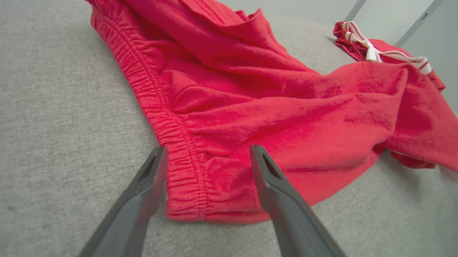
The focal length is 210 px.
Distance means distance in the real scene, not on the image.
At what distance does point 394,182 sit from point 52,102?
273mm

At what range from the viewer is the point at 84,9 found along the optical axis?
0.661ft

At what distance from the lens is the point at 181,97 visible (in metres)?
0.13

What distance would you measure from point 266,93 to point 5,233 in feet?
0.54

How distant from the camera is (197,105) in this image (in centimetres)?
13.4

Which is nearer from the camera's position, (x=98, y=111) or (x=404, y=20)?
(x=98, y=111)

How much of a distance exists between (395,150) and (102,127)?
0.23 metres

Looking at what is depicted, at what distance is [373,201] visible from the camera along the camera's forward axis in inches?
6.43

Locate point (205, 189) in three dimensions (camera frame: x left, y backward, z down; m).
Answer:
(0.012, -0.105, 0.032)

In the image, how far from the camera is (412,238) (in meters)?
0.16

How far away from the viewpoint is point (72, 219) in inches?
3.31

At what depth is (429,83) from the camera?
0.18m

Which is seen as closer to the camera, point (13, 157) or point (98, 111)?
point (13, 157)

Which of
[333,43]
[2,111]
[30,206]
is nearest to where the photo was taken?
[30,206]

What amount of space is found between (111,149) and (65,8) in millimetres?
184

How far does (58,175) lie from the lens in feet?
0.30

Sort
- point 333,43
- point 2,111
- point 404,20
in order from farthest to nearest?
1. point 404,20
2. point 333,43
3. point 2,111

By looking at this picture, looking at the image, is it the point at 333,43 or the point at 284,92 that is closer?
the point at 284,92

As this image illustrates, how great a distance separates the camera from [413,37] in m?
1.05

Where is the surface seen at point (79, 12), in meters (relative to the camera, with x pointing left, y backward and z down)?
(0.149, -0.194, -0.117)

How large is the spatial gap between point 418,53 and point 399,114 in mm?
1184

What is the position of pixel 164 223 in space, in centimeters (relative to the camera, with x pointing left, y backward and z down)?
(3.2, -9.8, 4.7)

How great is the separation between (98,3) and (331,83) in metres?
0.18
